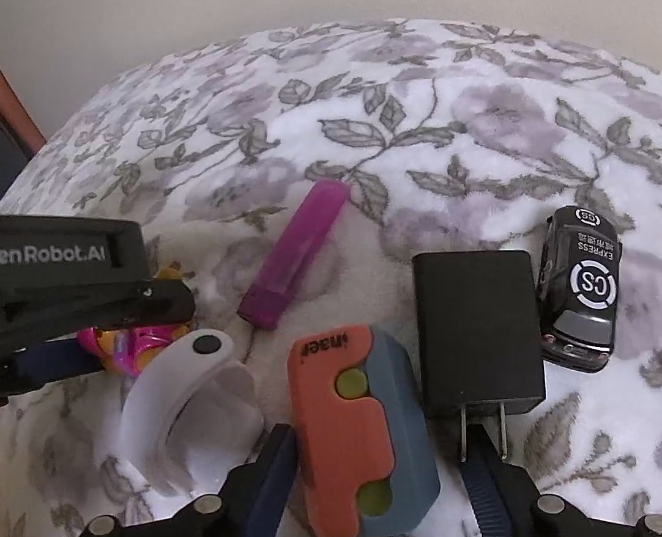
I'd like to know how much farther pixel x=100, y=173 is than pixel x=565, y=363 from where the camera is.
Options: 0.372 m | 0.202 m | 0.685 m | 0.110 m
0.202 m
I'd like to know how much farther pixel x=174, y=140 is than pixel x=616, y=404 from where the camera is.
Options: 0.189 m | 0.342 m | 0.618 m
0.189 m
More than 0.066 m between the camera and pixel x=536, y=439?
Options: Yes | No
Yes
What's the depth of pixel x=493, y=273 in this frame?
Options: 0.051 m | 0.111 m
0.111 m
